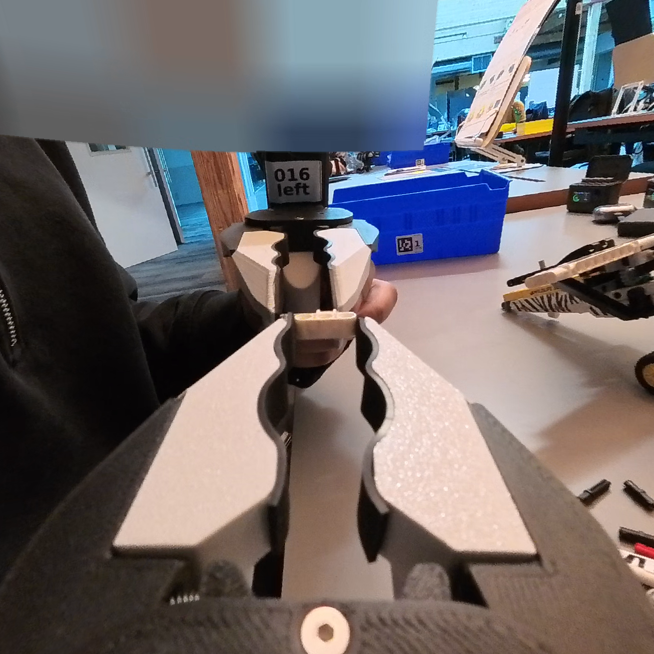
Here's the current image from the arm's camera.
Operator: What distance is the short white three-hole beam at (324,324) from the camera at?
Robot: It's 0.143 m away.
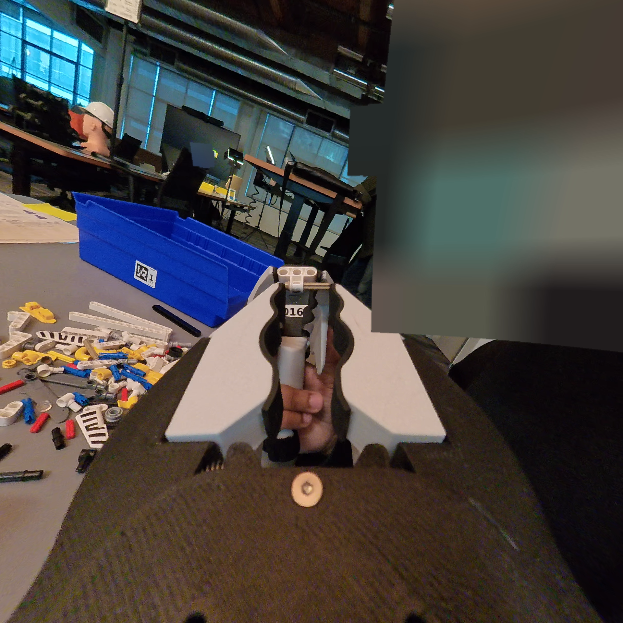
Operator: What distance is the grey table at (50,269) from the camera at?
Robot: It's 0.371 m away.
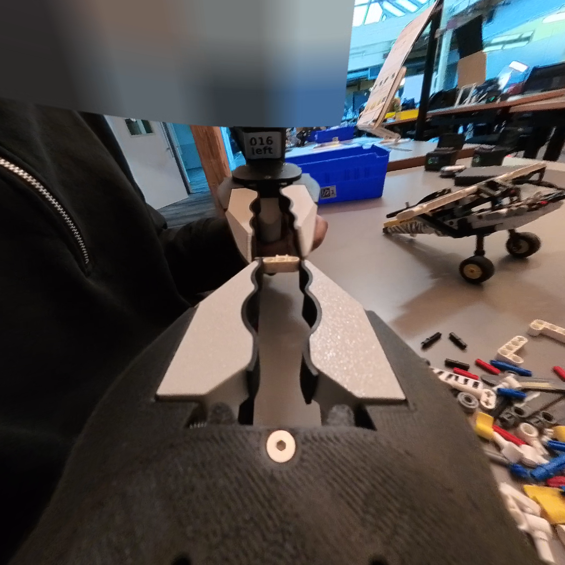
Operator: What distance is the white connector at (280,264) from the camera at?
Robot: It's 0.147 m away.
